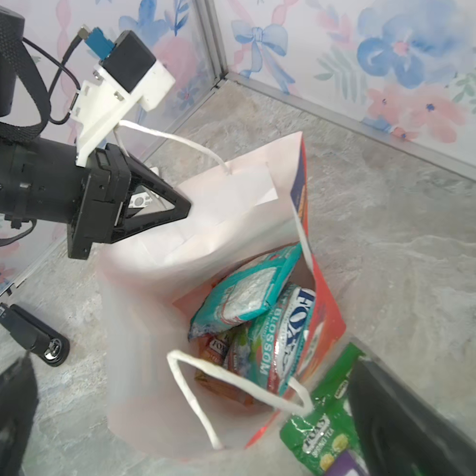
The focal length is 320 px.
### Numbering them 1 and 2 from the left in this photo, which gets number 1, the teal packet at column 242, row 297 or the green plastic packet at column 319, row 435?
the teal packet

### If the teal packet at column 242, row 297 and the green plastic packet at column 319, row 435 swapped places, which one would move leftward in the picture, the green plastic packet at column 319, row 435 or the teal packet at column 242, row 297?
the green plastic packet

